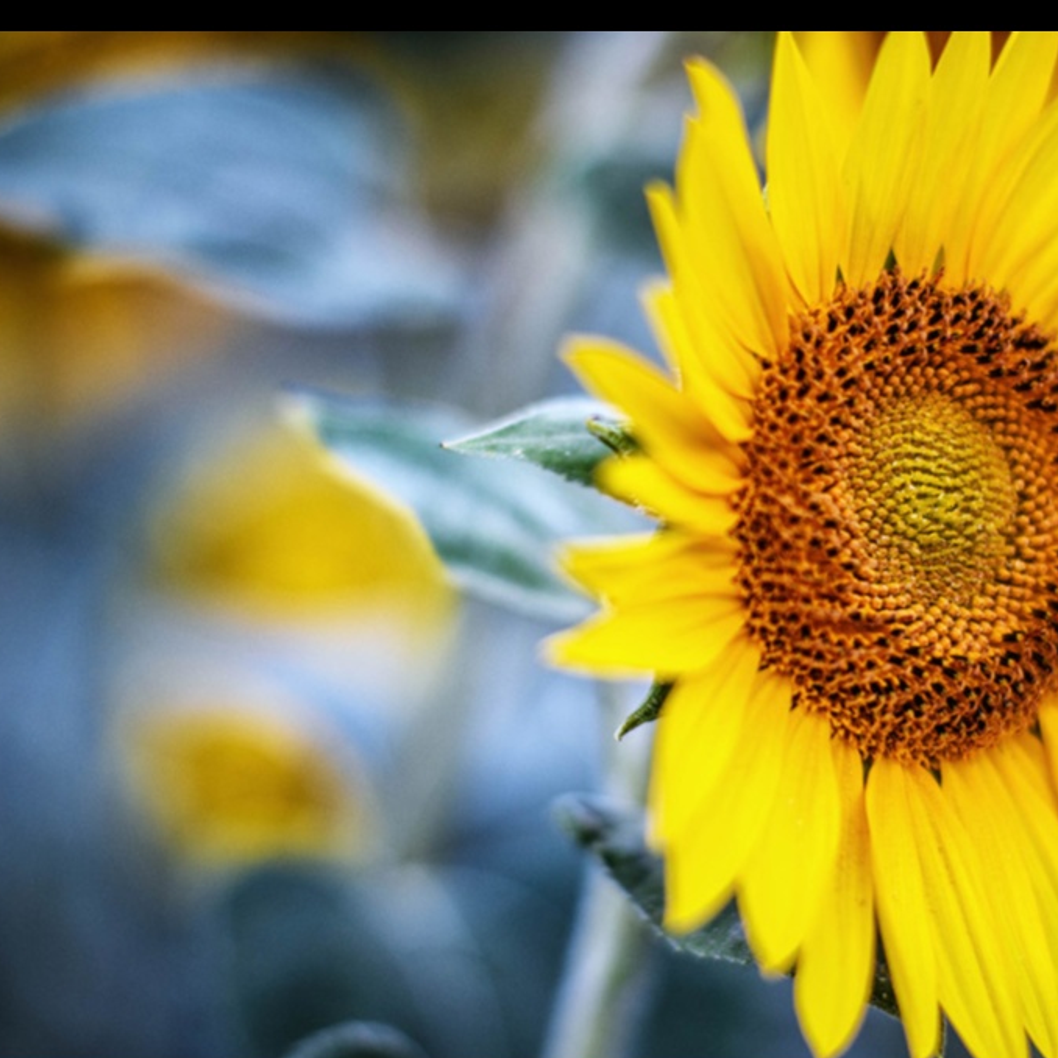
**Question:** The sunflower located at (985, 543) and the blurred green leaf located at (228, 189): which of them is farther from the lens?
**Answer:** blurred green leaf

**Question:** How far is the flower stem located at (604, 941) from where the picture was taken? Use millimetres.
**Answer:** 479

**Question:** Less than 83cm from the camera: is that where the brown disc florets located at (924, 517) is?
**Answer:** Yes.

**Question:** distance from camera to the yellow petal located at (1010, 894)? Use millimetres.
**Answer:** 434

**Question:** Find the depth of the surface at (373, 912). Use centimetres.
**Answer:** 61.3

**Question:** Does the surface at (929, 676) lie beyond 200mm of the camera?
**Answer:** Yes.

